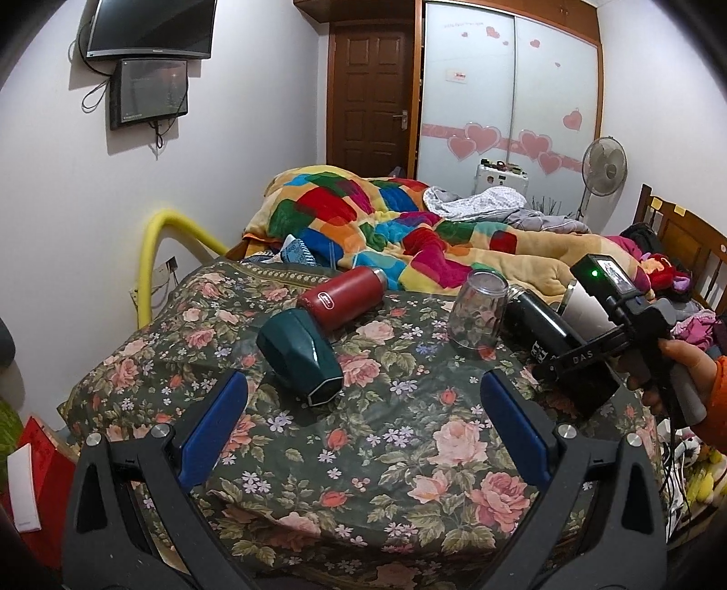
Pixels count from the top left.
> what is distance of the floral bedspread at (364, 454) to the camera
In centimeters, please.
23.0 cm
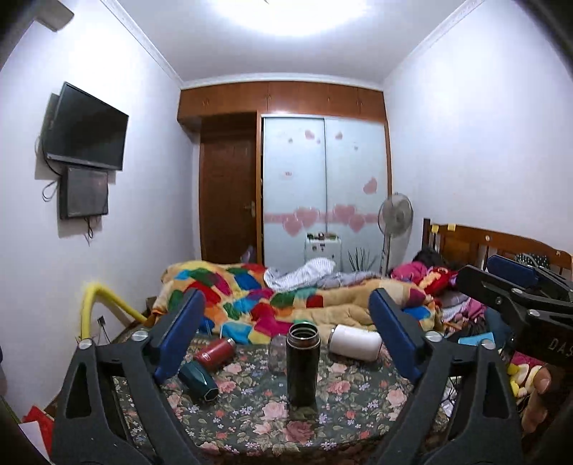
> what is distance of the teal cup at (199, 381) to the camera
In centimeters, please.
37.2 cm
